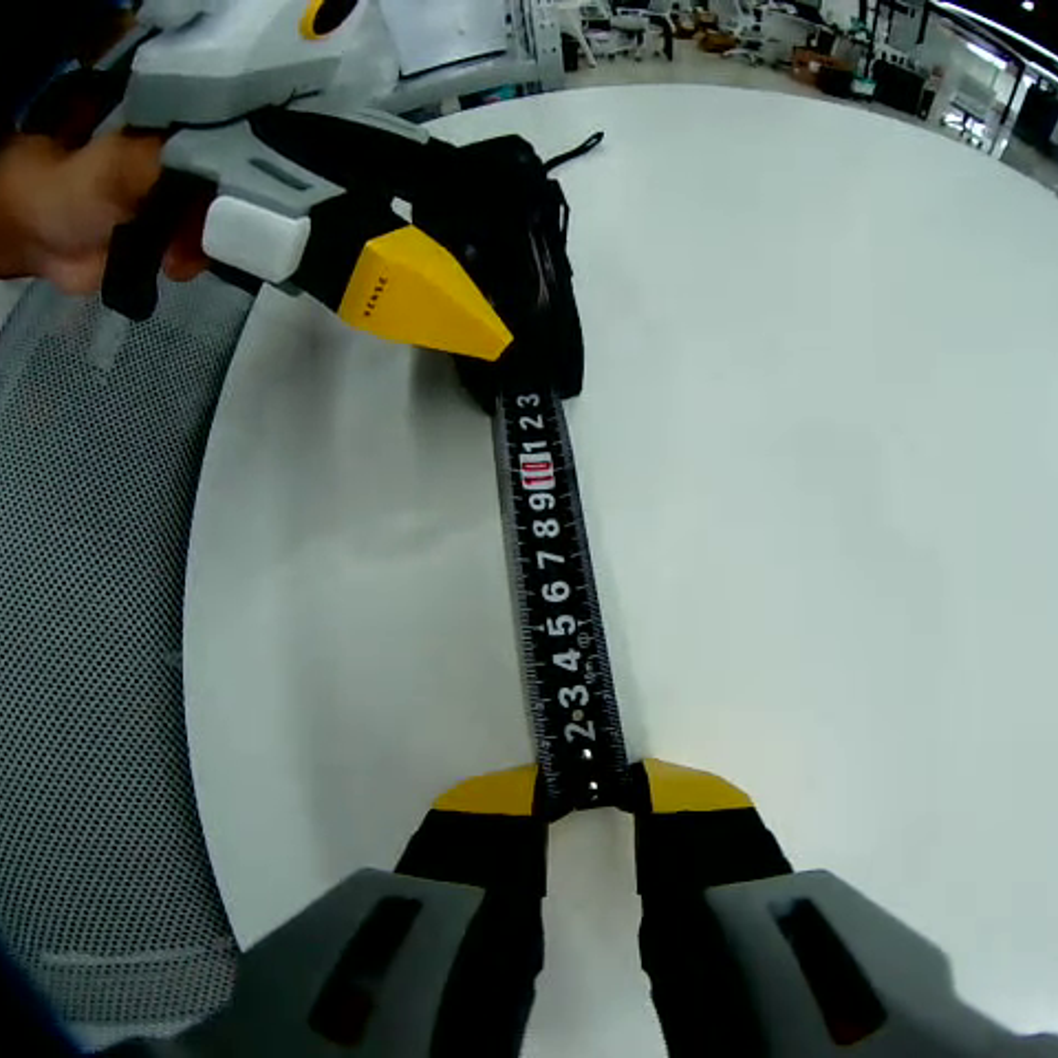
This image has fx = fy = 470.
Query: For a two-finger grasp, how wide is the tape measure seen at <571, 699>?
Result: It measures about 0.022 meters.
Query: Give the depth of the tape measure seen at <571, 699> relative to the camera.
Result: Maybe 0.117 meters.
